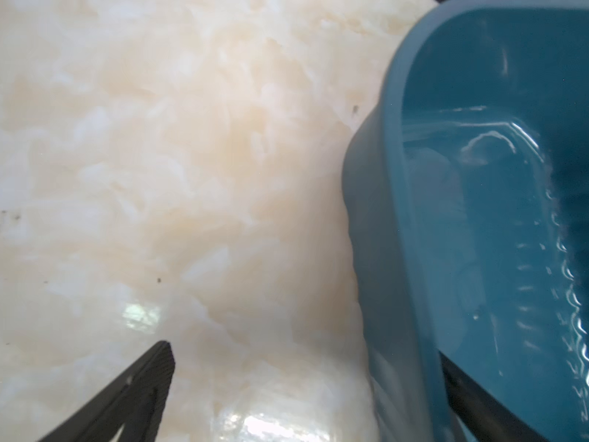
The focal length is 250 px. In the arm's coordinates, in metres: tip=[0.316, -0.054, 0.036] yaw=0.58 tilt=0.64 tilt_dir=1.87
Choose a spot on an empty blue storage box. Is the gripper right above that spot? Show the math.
Empty blue storage box: pixel (556, 190)
Where the gripper would land: (283, 334)
Gap right in the picture ~ 0.166 m
Gap up in the picture ~ 0.072 m
Picture right, in the arm's axes = (cos(yaw), sin(yaw)) = (cos(0.58), sin(0.58)) = (0.836, 0.548)
Picture up, in the arm's axes = (-sin(yaw), cos(yaw)) = (-0.548, 0.836)
Move = gap right * picture right + gap up * picture up = 0.166 * (0.836, 0.548) + 0.072 * (-0.548, 0.836) = (0.099, 0.151) m
Goal = tip + move = (0.316, -0.054) + (0.099, 0.151) = (0.415, 0.097) m
Length of the move = sqrt(0.099**2 + 0.151**2) = 0.181 m
Lined up (within 0.02 m)? 0.181 >= 0.02, so no
